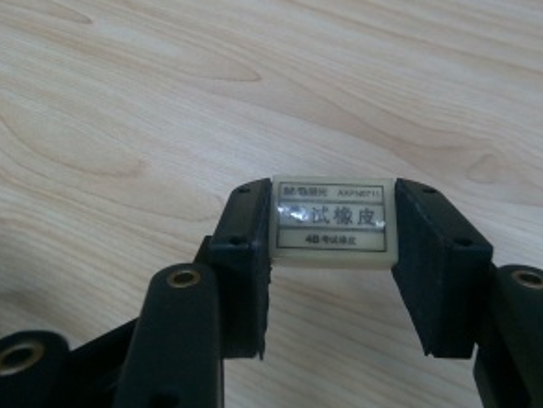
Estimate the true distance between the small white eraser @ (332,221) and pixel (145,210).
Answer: Roughly 9.7 cm in a straight line.
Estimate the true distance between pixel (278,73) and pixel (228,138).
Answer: Roughly 4.0 cm in a straight line.
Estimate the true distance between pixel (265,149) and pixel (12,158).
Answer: Roughly 11.4 cm in a straight line.
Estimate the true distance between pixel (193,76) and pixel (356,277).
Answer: Roughly 11.8 cm in a straight line.
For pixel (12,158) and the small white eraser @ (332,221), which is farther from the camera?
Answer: Pixel (12,158) lies farther out.
